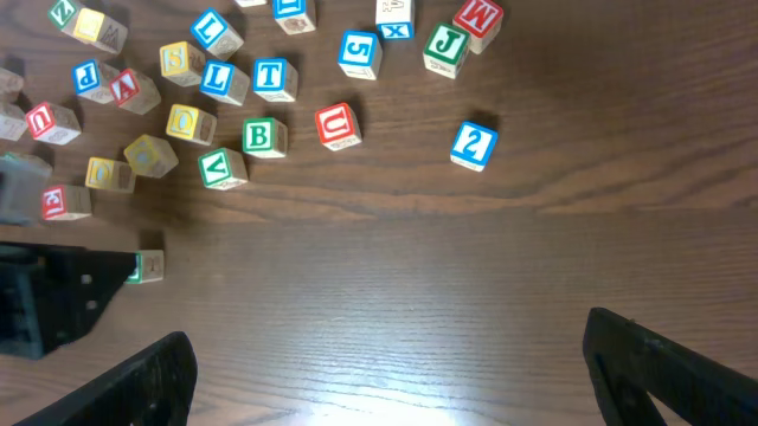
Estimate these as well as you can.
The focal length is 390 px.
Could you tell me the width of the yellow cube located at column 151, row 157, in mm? ~40 millimetres
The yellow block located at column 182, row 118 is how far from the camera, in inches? ~14.2 inches
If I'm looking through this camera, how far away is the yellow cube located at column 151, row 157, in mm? ~366 millimetres
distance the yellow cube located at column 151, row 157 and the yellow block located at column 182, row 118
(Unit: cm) ~5.0 centimetres
